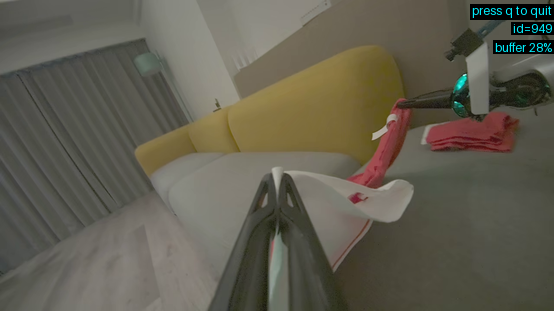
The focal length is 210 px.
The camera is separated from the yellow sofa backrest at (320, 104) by 0.84 m.
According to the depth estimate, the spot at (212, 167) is 1.29 m from the camera.
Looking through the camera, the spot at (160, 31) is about 2.47 m away.
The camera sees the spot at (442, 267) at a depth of 0.24 m.
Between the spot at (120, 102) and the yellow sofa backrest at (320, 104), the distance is 3.28 m.
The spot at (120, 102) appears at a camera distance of 2.96 m.
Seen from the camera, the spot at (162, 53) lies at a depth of 2.83 m.
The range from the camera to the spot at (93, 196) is 2.81 m.
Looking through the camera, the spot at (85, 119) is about 2.74 m away.
